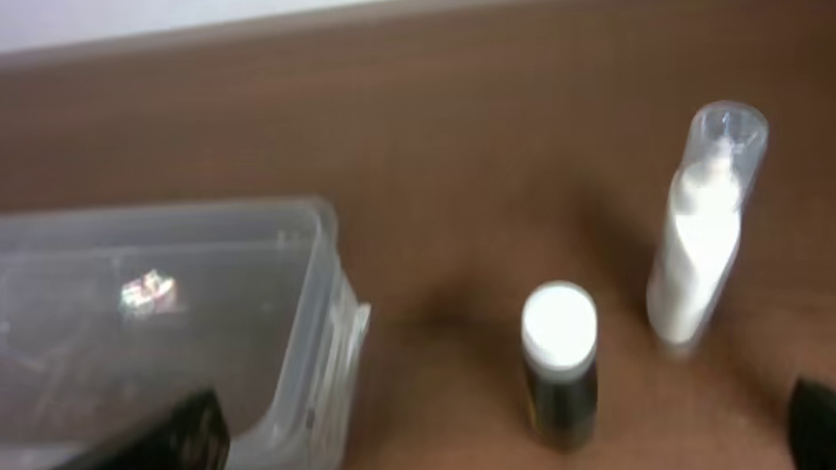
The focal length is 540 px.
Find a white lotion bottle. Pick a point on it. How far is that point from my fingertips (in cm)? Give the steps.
Where the fingertips would meet: pixel (483, 418), depth ~ 9.5 cm
White lotion bottle: pixel (728, 130), depth ~ 22.4 cm
Forward = object depth - fingertip depth = 22.4 - 9.5 = 12.9 cm
Right of the fingertips ~ 10.2 cm
Down from the fingertips ~ -7.2 cm
Straight-line distance = sqrt(forward**2 + right**2 + down**2) = sqrt(12.9**2 + 10.2**2 + (-7.2)**2) = 18.0 cm
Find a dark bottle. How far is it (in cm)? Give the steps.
Pixel: (558, 310)
Edges: (527, 365), (595, 364)
Span in pixels = sqrt((595 - 527)**2 + (365 - 364)**2) = 68 px
Physical span ~ 2.8 cm
Depth = focal length * physical span / span in pixels = 540 * 2.8 / 68 = 22.2 cm
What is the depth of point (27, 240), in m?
0.319
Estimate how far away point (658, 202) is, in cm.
38.2
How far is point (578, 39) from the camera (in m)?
0.517
